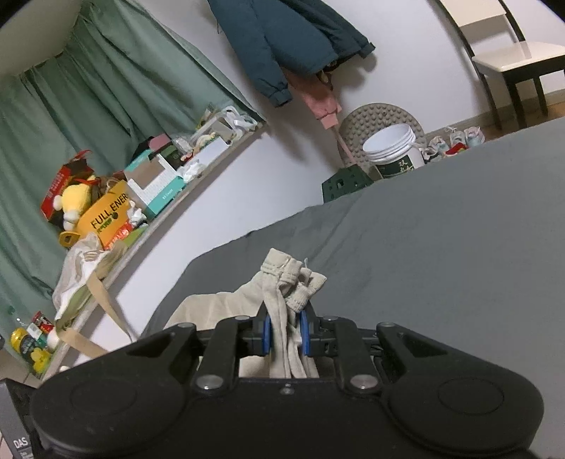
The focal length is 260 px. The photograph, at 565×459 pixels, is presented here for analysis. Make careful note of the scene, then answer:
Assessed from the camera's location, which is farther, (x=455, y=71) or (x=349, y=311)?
(x=455, y=71)

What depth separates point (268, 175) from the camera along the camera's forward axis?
104.5cm

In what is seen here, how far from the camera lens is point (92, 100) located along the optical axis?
1.002 meters

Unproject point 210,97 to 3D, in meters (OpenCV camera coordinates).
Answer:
(-0.323, -0.617, 0.943)

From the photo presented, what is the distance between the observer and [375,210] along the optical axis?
0.317 metres

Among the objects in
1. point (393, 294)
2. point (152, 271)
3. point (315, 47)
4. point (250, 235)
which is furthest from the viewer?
point (315, 47)

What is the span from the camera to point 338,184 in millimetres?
1056

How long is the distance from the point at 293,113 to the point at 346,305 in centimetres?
127.5

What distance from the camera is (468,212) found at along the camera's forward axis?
0.212m

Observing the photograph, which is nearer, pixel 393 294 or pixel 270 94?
pixel 393 294

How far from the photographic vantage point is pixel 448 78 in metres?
0.927

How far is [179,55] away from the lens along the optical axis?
839 millimetres

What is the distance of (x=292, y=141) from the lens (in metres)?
1.240

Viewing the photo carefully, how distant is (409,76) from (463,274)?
1286mm

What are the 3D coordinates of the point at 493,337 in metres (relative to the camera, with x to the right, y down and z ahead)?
(0.135, 0.061, 0.128)

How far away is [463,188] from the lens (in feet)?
0.772

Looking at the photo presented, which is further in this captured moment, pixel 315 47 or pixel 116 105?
pixel 116 105

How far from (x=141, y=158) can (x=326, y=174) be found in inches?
38.36

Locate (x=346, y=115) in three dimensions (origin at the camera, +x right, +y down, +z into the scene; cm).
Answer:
(31.8, -70.4, 127.8)

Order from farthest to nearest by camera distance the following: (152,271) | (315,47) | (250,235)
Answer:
(315,47), (152,271), (250,235)

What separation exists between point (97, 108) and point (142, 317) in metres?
1.261

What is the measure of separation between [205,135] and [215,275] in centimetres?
72.0

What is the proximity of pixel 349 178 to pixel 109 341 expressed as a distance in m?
0.995
